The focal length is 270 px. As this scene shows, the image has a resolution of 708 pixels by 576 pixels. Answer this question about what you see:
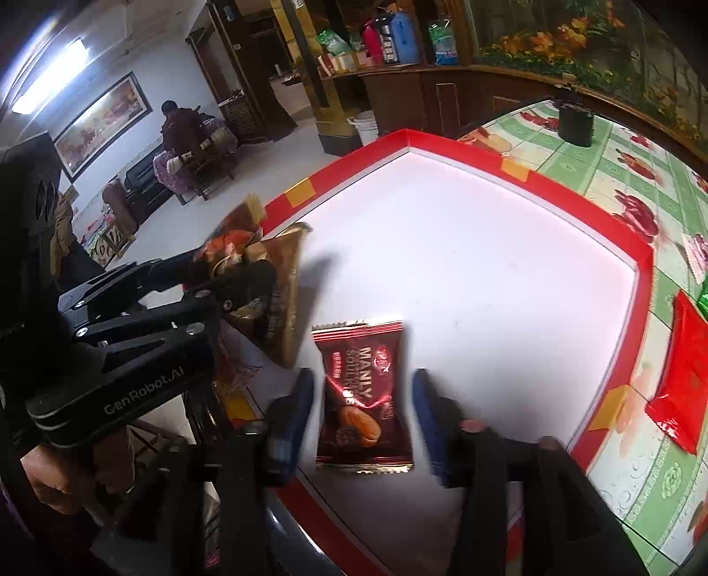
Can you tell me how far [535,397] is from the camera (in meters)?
0.112

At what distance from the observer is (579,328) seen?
0.123 m

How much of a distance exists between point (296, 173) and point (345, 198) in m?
2.208

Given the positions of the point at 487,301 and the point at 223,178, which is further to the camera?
the point at 223,178

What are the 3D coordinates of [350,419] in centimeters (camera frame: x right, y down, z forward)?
(-0.5, 5.3, 11.8)

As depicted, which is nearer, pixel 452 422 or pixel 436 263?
pixel 452 422

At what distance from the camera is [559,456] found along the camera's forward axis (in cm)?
5.6

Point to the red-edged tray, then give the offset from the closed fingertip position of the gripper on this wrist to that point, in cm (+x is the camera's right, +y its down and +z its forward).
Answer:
(522, 175), offset (13.2, -14.3, 4.8)

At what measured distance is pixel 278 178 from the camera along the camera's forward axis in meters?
2.152

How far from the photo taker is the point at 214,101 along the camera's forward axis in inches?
123.03

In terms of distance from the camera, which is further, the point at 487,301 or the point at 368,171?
the point at 368,171

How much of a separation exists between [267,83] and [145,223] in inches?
102.20

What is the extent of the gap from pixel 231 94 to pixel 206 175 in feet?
6.442

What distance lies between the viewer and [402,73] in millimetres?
1018

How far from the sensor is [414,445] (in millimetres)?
115

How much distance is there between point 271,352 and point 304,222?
4.90 inches

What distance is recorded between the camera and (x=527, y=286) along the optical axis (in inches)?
5.76

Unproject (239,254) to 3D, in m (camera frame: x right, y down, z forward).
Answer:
(-0.071, -0.029, 0.145)

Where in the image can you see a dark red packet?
(364,395)
